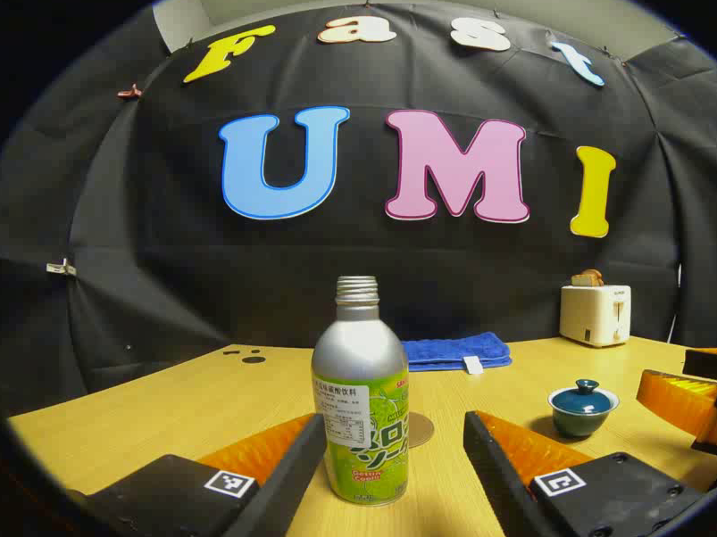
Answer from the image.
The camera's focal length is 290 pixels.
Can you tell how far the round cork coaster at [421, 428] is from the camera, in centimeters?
26.2cm
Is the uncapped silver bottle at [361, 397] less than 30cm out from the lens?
yes
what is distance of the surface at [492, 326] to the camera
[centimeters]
59.3cm
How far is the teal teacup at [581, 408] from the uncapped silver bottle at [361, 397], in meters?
0.209m
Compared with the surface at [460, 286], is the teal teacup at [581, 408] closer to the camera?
yes
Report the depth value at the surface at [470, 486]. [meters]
0.147m
